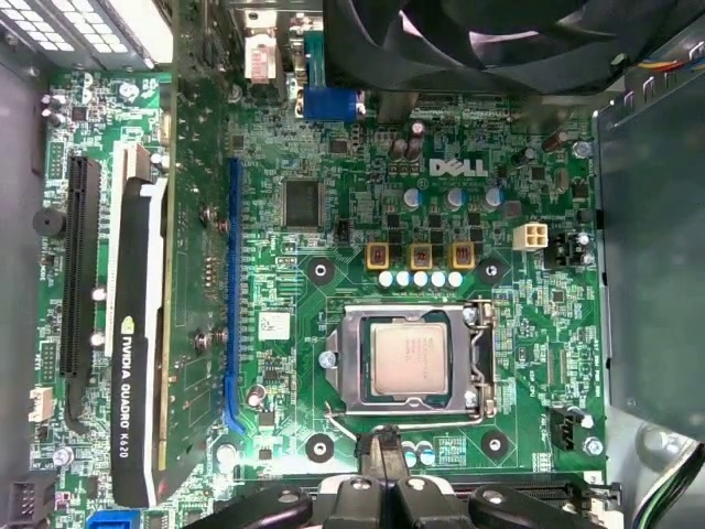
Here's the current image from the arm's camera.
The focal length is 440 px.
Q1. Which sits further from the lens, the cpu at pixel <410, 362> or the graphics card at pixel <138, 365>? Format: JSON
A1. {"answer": "cpu"}

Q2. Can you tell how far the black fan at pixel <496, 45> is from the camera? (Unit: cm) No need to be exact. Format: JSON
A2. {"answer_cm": 14}

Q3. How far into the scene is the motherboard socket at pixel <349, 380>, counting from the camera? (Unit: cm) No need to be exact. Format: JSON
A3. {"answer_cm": 18}

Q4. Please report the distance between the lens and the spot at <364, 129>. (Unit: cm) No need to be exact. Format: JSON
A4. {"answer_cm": 20}

